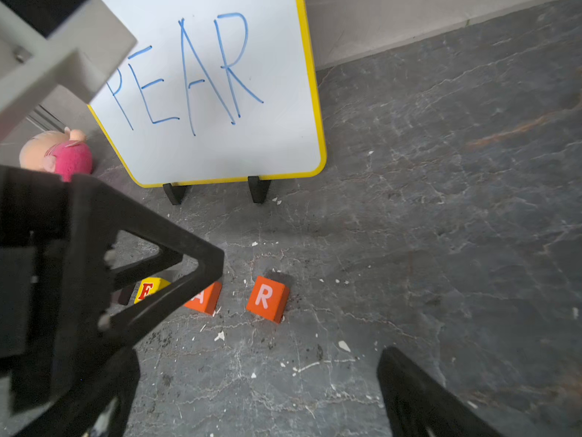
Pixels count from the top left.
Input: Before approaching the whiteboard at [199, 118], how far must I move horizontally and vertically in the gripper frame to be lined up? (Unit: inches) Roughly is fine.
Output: 3 in to the left, then 2 in up.
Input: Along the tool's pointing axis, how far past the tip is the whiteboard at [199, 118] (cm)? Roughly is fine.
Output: 22 cm.
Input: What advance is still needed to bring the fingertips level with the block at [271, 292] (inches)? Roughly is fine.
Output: 4 in.
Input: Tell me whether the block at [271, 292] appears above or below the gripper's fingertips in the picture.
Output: Above.
